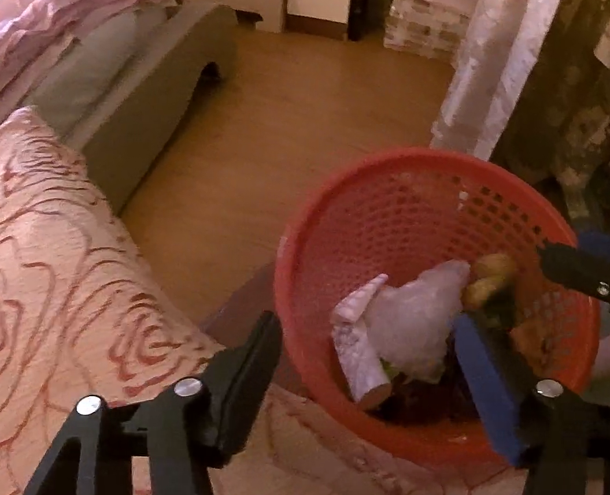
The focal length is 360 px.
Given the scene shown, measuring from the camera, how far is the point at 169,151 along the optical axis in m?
1.01

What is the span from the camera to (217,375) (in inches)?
3.37

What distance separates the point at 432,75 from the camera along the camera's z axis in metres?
1.24

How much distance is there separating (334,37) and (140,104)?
37.63 inches

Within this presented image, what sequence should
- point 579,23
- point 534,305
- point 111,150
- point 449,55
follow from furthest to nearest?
1. point 449,55
2. point 111,150
3. point 579,23
4. point 534,305

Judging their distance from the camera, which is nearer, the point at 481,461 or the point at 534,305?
the point at 481,461

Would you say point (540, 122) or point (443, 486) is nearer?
point (443, 486)

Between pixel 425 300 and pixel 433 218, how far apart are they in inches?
2.95

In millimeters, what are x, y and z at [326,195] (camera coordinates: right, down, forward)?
(13, -33, 222)

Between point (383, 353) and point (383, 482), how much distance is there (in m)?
0.15

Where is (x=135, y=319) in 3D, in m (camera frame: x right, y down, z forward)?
(-0.070, 0.029, 0.133)

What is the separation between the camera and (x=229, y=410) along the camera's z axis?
0.239ft

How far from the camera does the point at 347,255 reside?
0.26 meters

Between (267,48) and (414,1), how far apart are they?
63.6 cm

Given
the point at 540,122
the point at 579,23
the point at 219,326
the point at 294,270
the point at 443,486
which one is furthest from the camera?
the point at 540,122

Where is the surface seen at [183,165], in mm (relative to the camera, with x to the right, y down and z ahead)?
(-361, -232, 985)

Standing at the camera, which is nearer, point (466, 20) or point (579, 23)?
point (579, 23)

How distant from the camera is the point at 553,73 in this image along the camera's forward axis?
1.884 feet

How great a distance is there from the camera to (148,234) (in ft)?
2.87

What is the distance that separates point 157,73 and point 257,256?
57.8 cm

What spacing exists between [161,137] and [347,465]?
1036 mm

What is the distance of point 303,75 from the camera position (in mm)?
1220

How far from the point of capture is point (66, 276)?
5.52 inches
